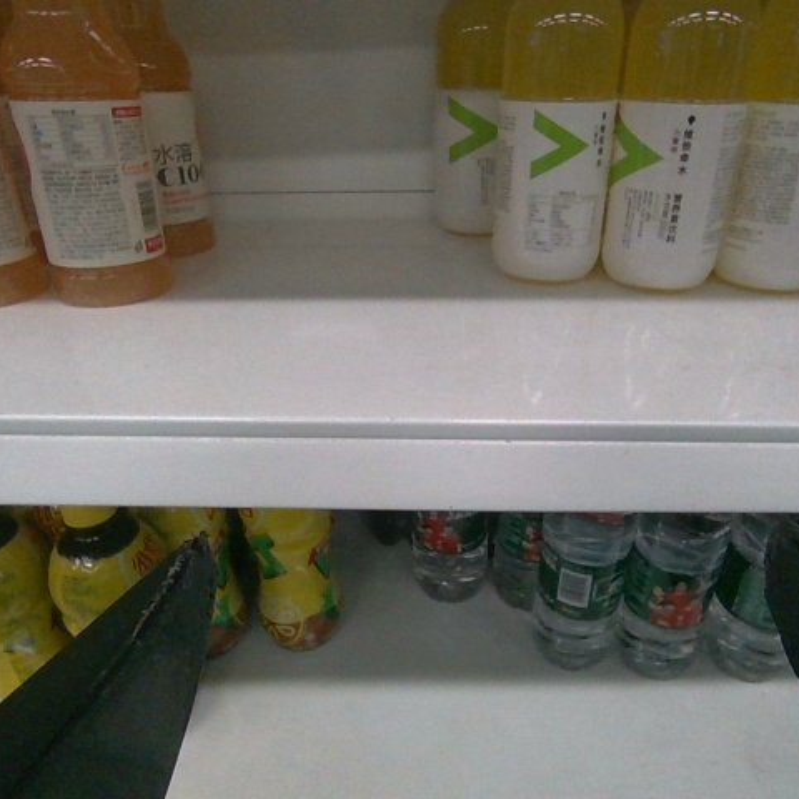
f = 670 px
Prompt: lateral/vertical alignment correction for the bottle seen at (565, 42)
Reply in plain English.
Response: Correction is 7 centimeters right and 6 centimeters up.

